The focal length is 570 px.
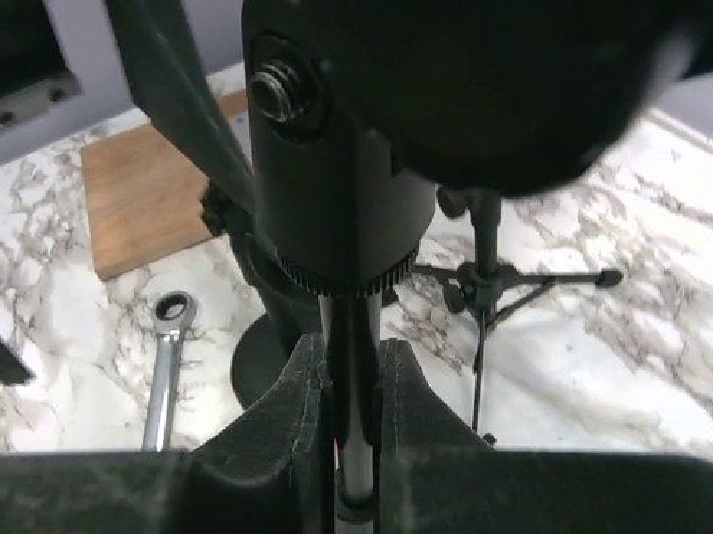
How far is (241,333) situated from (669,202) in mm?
386

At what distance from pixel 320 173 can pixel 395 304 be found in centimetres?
39.2

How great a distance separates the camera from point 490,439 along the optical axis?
0.371 m

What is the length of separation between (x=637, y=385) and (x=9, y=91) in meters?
0.391

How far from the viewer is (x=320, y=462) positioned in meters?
0.070

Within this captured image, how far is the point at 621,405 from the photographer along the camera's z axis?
1.220ft

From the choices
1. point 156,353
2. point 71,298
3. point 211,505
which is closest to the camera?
point 211,505

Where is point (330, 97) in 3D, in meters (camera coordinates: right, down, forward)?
(-0.003, -0.020, 0.066)

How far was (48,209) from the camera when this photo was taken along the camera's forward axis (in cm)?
62.5

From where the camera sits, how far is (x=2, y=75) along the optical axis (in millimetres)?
209

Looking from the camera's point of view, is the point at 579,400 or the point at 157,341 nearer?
the point at 579,400

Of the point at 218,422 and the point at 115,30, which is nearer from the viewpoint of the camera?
the point at 115,30

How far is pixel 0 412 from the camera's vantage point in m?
0.460

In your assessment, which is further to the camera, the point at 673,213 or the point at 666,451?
the point at 673,213

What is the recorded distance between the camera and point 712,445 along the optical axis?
0.344 m

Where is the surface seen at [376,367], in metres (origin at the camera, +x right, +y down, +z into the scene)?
(0.004, 0.019, 0.106)

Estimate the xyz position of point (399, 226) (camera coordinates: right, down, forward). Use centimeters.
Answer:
(0.6, -0.6, 8.1)

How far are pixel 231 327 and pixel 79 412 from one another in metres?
0.131

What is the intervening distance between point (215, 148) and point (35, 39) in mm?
79

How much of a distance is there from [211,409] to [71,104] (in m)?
0.518

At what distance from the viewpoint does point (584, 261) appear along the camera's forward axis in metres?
0.457

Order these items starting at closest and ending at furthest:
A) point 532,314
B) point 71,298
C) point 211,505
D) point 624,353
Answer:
point 211,505 → point 624,353 → point 532,314 → point 71,298

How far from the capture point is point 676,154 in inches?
20.48
